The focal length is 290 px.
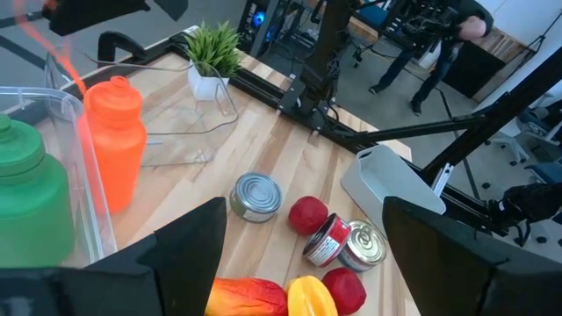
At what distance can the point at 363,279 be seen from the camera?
1.605 feet

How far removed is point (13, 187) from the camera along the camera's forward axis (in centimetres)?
22.8

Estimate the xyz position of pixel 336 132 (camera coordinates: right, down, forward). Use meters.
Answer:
(0.137, -0.071, 0.725)

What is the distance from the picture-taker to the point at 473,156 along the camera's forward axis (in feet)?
10.33

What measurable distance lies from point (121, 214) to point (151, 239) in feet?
1.25

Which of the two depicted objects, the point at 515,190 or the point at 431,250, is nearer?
the point at 431,250

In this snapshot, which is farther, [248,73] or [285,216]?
[248,73]

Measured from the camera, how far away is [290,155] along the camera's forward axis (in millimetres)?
628

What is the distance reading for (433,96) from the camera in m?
3.96

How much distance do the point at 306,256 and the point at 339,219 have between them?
7.7 cm

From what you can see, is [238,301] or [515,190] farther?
[515,190]

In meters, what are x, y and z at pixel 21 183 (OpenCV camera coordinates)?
(-0.214, 0.018, 0.231)

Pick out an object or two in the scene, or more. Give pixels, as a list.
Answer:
- strap [71,65]

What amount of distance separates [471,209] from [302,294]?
62.0cm

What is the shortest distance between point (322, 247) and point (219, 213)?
0.35 m

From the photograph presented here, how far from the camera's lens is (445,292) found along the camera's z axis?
0.07 metres

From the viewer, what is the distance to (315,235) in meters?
0.46

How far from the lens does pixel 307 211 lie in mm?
471
